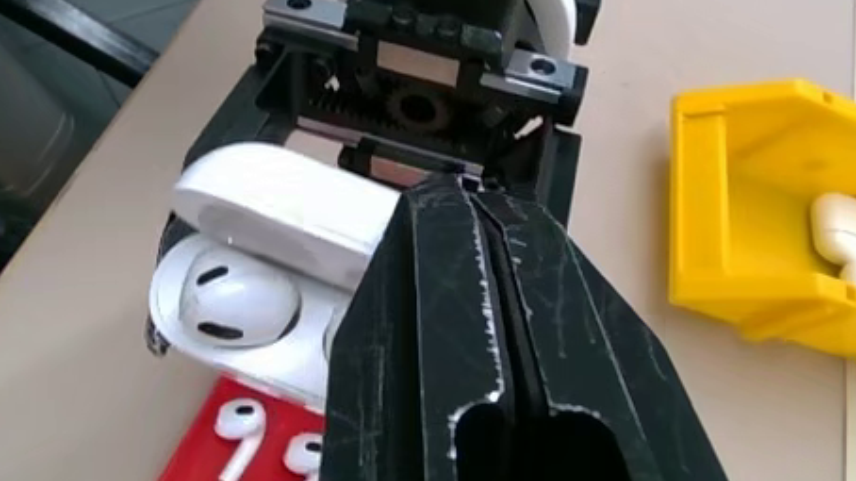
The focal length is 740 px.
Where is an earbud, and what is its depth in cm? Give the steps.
Pixel: (242, 417)
Edge pixels: (240, 398), (240, 478)
Apparent span = 478 - 398 = 80 px
Physical span ≈ 2.8 cm
Depth = focal length · physical span / apparent span = 740 · 2.8 / 80 = 25.9 cm
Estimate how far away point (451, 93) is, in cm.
16.8
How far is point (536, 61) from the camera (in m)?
0.17
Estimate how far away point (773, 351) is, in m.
0.39
